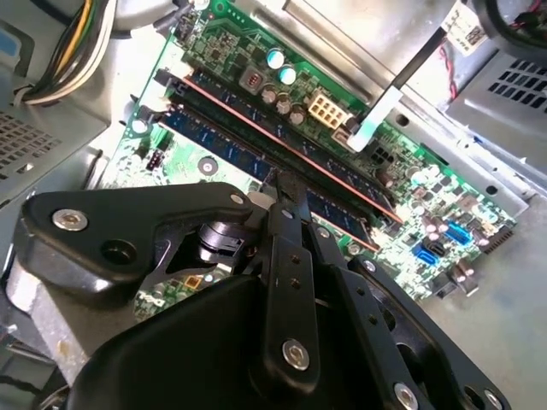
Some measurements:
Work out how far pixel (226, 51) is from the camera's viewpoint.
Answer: 16.8 cm
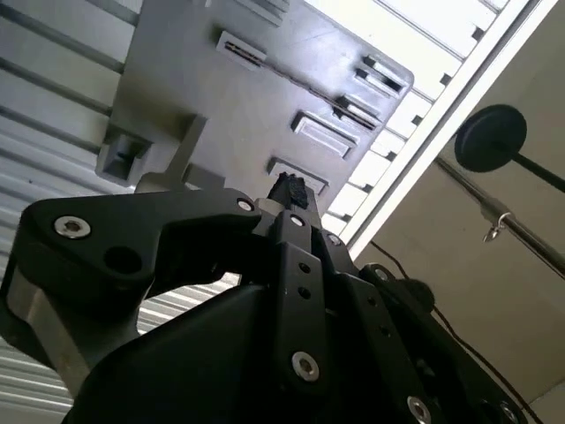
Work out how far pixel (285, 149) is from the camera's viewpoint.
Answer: 31.9 cm
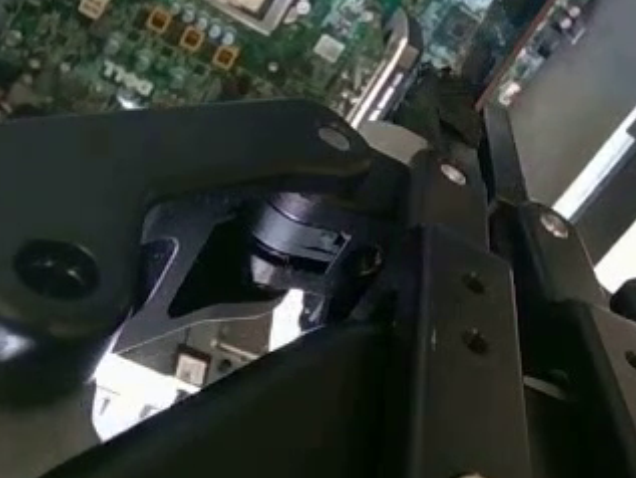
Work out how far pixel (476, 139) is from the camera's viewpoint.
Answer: 13.9 cm
